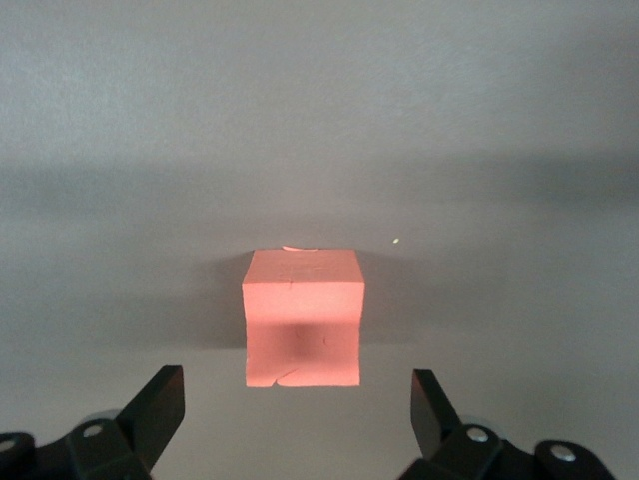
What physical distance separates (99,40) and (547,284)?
0.31m

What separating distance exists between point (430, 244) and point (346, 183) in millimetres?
67

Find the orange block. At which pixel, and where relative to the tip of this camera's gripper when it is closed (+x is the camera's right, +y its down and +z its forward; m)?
(302, 315), offset (0.000, -0.027, 0.029)

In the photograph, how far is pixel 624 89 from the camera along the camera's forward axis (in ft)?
0.74

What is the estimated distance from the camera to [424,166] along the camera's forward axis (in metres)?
0.23

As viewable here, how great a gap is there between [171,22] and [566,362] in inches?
13.11

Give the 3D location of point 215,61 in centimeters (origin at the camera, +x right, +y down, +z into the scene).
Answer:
(-6.0, -10.1, 21.3)

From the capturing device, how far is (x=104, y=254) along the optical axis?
239 mm

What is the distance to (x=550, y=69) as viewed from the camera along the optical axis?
22.2 cm

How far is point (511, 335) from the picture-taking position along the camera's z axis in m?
0.27

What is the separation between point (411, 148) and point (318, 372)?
0.455 feet

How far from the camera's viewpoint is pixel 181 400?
14.9 centimetres

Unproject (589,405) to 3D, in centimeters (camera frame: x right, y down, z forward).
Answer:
(19.7, 11.9, 28.3)

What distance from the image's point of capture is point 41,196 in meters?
0.23

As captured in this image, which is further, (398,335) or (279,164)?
(398,335)

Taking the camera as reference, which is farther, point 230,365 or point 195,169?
point 230,365

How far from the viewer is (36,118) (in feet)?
0.71
